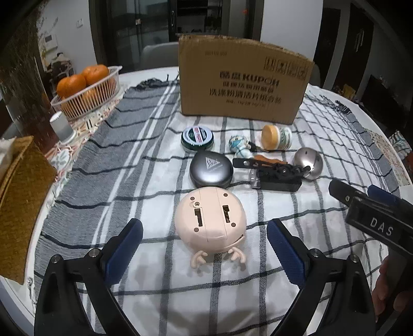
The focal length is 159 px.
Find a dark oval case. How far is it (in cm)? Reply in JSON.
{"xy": [210, 168], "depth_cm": 18.2}
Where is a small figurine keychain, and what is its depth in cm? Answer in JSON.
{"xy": [238, 147], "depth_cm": 21.4}
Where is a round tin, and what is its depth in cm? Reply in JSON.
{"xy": [197, 136], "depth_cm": 22.8}
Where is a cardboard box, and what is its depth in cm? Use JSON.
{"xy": [242, 80], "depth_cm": 22.1}
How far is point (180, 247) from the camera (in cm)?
15.2
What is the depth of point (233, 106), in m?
0.266
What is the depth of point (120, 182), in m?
0.198
